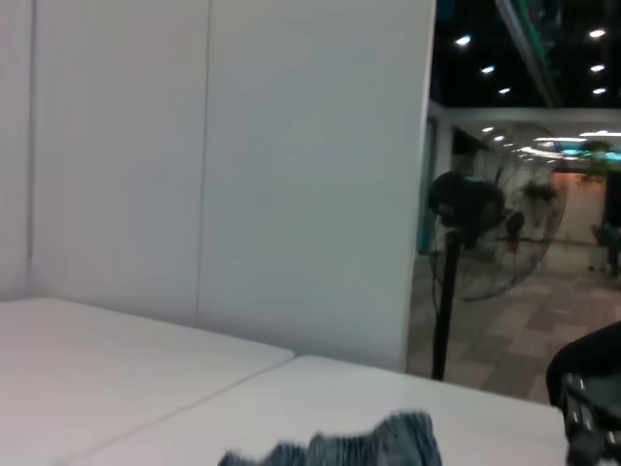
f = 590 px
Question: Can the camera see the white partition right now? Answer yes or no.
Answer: yes

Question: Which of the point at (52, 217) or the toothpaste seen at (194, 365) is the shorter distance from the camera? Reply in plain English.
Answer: The camera can't see the toothpaste from here.

